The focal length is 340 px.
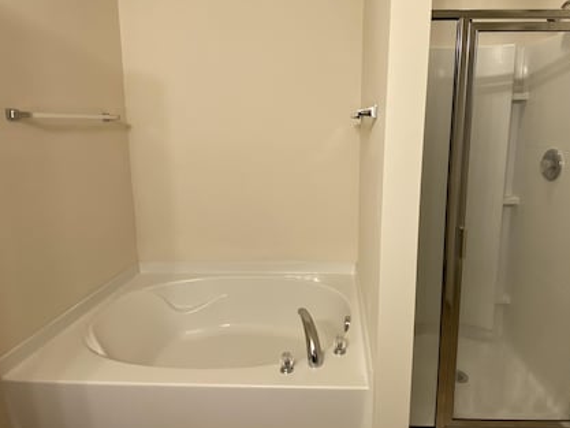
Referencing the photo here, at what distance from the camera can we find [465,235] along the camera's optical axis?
1.28 m

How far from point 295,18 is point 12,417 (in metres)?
2.16

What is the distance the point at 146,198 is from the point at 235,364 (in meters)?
1.09

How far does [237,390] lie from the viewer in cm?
131

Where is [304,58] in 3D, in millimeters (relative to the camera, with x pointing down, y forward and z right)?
(-896, 1841, 123)

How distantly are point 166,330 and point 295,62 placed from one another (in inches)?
68.2

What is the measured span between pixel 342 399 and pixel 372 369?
0.16 meters

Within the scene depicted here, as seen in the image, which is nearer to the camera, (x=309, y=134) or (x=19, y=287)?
(x=19, y=287)

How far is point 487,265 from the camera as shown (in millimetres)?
1690

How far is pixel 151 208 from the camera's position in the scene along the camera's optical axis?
7.16 feet

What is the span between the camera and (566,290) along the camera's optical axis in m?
1.37

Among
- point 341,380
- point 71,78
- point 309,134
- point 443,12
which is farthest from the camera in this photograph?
point 309,134

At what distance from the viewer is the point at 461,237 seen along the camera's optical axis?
127cm

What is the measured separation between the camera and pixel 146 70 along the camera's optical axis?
1979 millimetres

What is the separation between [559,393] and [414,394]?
2.12 ft

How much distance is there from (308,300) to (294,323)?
0.18m

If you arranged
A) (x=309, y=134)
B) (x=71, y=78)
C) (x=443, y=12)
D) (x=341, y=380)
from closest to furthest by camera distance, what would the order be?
1. (x=443, y=12)
2. (x=341, y=380)
3. (x=71, y=78)
4. (x=309, y=134)

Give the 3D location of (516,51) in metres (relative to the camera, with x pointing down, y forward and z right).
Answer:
(-0.80, 1.44, 1.14)

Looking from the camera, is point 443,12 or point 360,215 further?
point 360,215

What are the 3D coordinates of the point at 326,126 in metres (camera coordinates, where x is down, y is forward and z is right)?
(-0.52, 1.91, 0.26)

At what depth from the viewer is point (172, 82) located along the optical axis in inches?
77.7

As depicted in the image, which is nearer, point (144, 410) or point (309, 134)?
point (144, 410)

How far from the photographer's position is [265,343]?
6.80ft
